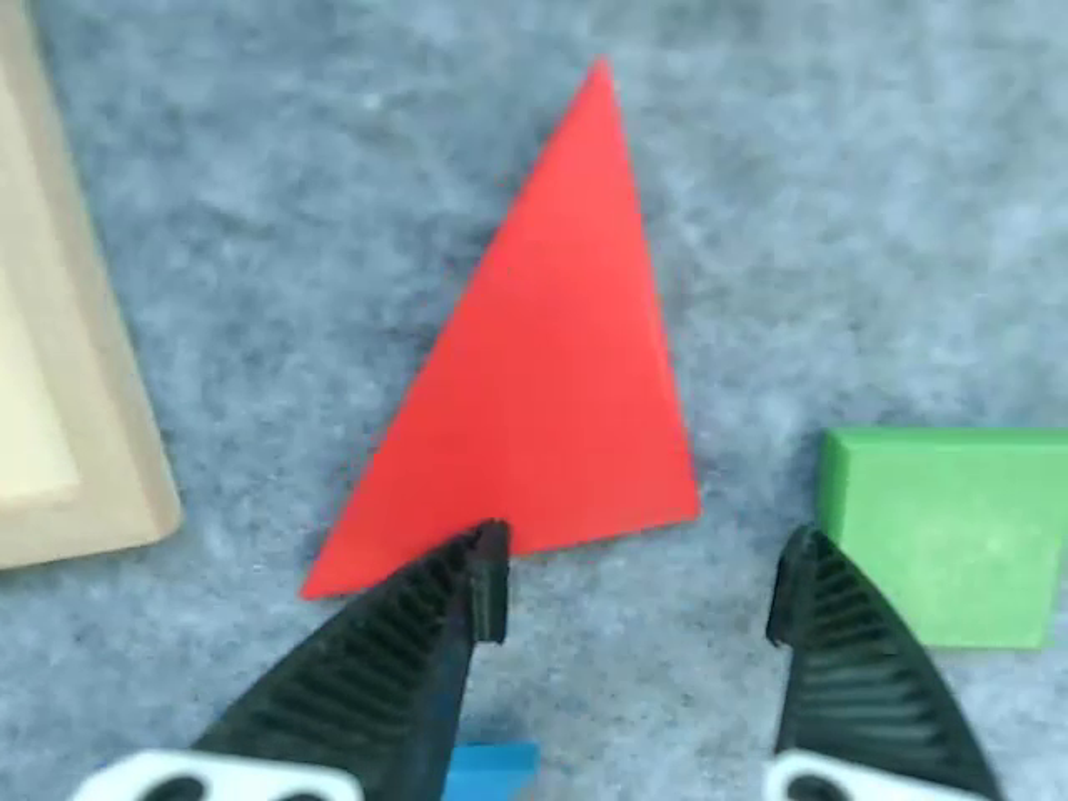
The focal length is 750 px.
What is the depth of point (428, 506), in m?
0.119
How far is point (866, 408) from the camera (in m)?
0.116
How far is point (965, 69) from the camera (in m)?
0.101
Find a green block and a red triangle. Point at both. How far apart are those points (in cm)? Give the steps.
Green block: pixel (952, 516), depth ≈ 11.0 cm
Red triangle: pixel (539, 421), depth ≈ 11.3 cm
Difference across the image ≈ 6.2 cm
Depth difference = 11.3 − 11.0 = 0.3 cm
Distance = √(difference across the image² + depth difference²) = √(6.2² + 0.3²) = 6.2 cm
